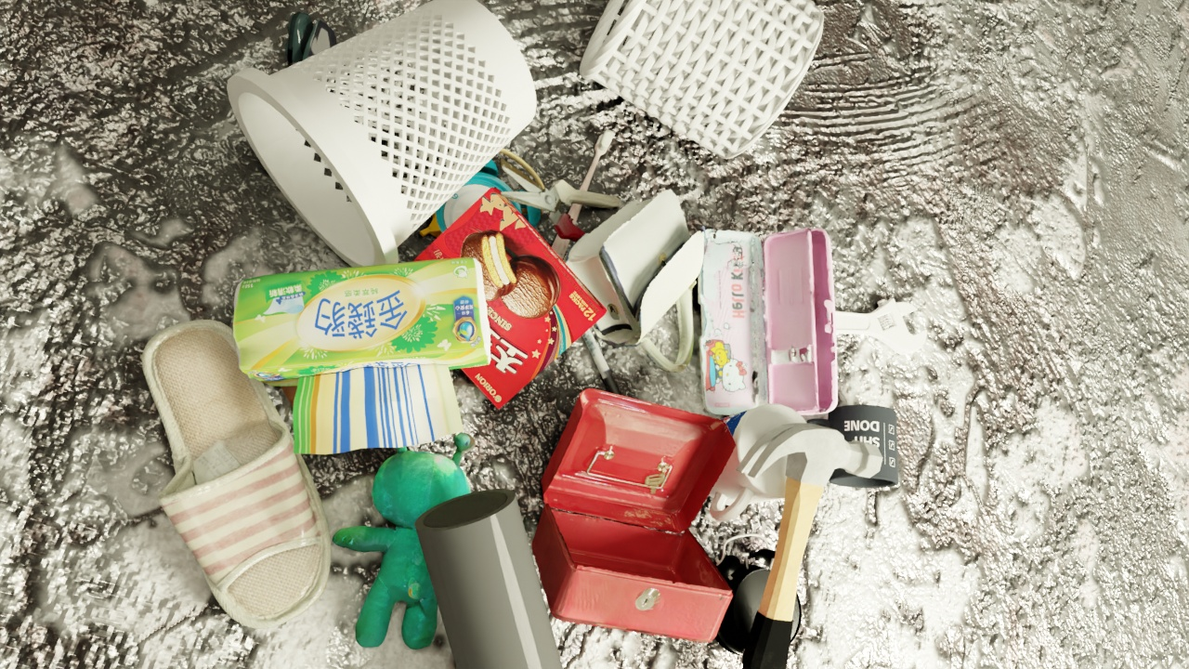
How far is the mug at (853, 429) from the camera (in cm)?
92.1
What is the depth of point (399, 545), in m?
0.691
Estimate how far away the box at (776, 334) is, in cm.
91.9
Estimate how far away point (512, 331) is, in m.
0.770
